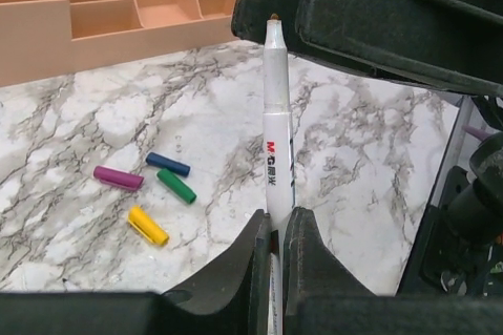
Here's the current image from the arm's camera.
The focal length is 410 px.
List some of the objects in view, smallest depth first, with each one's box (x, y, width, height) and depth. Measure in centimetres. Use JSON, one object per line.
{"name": "yellow crayon", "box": [127, 206, 42, 40], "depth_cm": 34.8}
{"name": "purple crayon", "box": [93, 166, 51, 25], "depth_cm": 36.8}
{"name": "blue crayon", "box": [146, 152, 44, 25], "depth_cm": 39.2}

